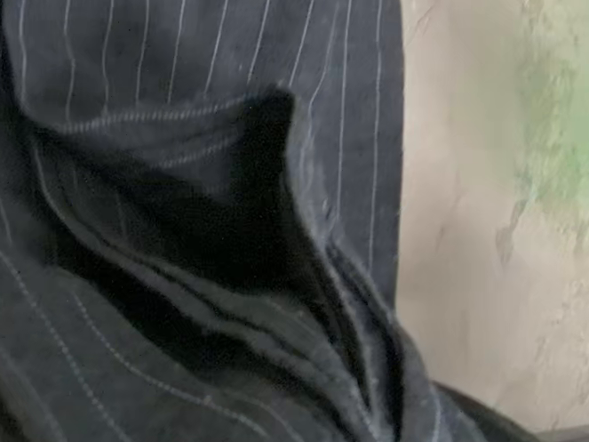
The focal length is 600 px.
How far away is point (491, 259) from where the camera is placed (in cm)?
37.5

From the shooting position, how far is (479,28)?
1.090 feet

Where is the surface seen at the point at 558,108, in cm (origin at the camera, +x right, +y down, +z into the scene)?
(15.7, -6.1, 43.1)

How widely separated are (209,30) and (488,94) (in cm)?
21.3

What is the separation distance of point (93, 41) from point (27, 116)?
25mm

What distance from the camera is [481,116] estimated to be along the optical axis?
346 millimetres

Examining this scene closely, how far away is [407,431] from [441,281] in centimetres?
21.9

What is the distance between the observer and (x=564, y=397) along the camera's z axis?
52.6 centimetres

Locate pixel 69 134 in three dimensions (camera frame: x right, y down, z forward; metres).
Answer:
(-0.050, -0.018, 0.129)

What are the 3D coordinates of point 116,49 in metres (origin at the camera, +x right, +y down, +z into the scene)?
(-0.044, -0.039, 0.147)

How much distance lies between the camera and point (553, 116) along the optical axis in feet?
1.398

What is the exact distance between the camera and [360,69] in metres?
0.240

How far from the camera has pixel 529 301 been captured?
433 millimetres

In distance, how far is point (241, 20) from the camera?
181 millimetres

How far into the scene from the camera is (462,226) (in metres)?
0.341
